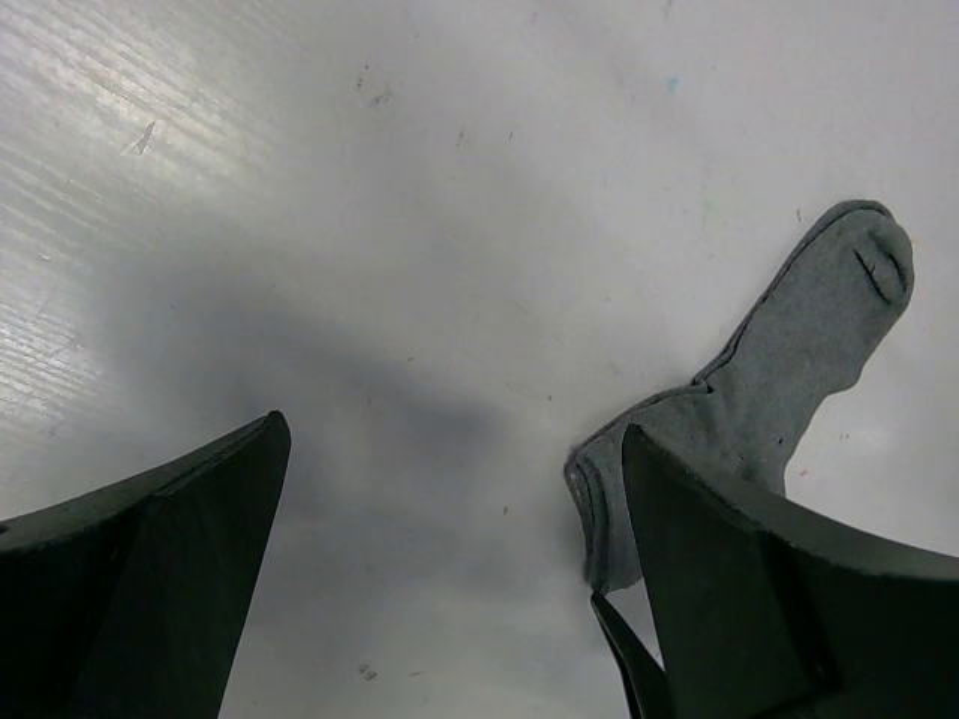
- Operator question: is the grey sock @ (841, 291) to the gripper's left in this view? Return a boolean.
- False
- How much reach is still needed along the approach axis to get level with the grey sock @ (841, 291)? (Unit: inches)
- About 5in
